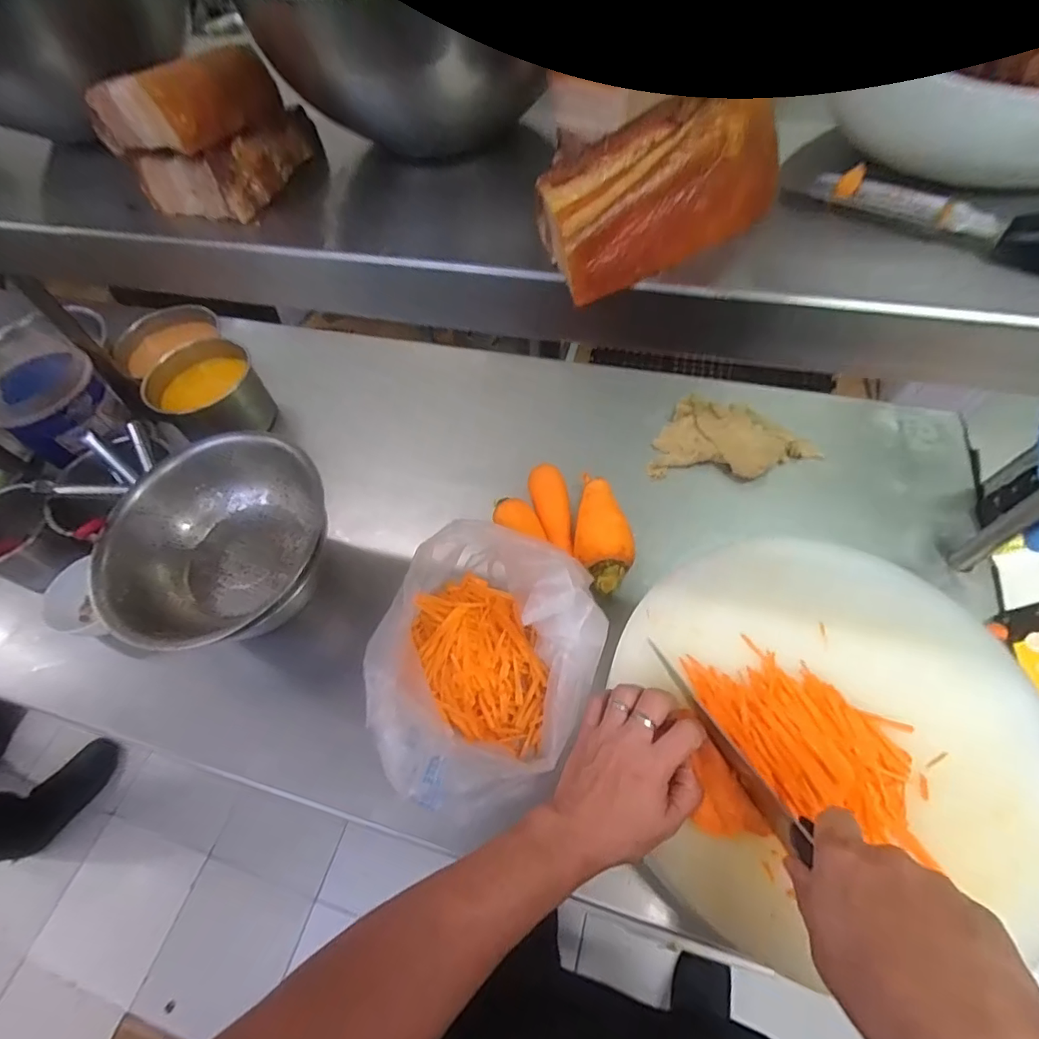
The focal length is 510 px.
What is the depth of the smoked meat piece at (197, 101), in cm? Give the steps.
Edge pixels: (98, 136), (274, 80)
Physical span ≈ 8.0 cm
Span in pixels = √((274 - 98)² + (136 - 80)²) = 185 px
Distance = focal length · physical span / span in pixels = 510 · 8.0 / 185 = 22.1 cm
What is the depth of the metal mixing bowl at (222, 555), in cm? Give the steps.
Edge pixels: (95, 543), (323, 542)
Physical span ≈ 26.8 cm
Span in pixels = √((323 - 95)² + (543 - 542)²) = 228 px
Distance = focal length · physical span / span in pixels = 510 · 26.8 / 228 = 59.9 cm
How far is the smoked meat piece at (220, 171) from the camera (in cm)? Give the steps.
Edge pixels: (146, 196), (320, 144)
Physical span ≈ 8.7 cm
Span in pixels = √((320 - 146)² + (196 - 144)²) = 182 px
Distance = focal length · physical span / span in pixels = 510 · 8.7 / 182 = 24.4 cm
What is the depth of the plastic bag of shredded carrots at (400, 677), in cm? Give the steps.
Edge pixels: (549, 544), (414, 801)
Physical span ≈ 29.6 cm
Span in pixels = √((549 - 414)² + (801 - 544)²) = 290 px
Distance = focal length · physical span / span in pixels = 510 · 29.6 / 290 = 52.1 cm
